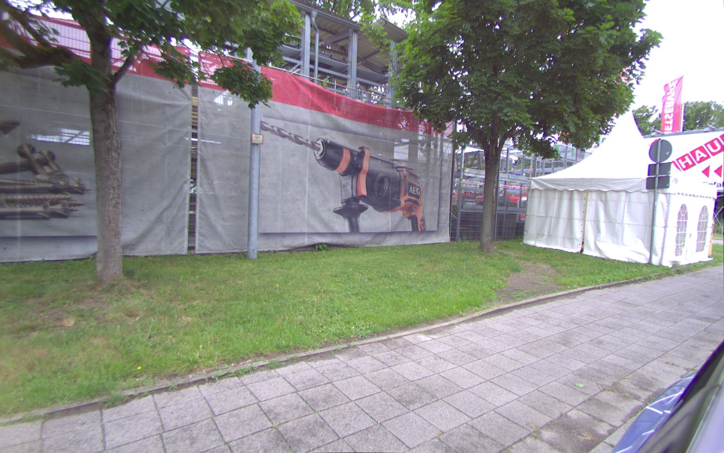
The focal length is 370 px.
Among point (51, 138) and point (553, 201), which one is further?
point (553, 201)

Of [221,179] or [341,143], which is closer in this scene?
[221,179]

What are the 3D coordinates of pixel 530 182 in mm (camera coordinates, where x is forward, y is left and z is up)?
(13098, -6062, 1328)

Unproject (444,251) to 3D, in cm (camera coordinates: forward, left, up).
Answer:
(953, -223, -71)

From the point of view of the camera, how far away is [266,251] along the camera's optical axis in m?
8.66

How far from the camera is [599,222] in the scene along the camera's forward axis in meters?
11.3

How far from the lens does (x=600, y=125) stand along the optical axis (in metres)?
9.01

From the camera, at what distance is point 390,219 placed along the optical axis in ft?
35.3

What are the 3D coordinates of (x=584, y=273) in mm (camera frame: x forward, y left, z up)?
(7784, -4732, -1029)

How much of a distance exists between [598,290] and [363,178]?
5.88 m

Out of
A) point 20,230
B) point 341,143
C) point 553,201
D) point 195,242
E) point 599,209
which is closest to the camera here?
point 20,230

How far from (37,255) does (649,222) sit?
14.0m

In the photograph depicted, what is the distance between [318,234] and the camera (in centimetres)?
938

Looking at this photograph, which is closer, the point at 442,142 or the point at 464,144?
the point at 442,142

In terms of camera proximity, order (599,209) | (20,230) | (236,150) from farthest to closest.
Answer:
(599,209) > (236,150) > (20,230)

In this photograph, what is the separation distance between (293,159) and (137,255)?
382cm

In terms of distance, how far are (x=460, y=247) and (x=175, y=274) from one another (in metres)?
7.46

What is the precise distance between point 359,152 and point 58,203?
21.5 feet

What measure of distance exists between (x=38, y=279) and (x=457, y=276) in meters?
6.45

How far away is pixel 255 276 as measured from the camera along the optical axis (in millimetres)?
6148

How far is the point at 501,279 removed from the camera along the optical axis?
22.2 feet

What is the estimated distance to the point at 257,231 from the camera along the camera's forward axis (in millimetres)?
8536

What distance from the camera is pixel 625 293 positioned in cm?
663
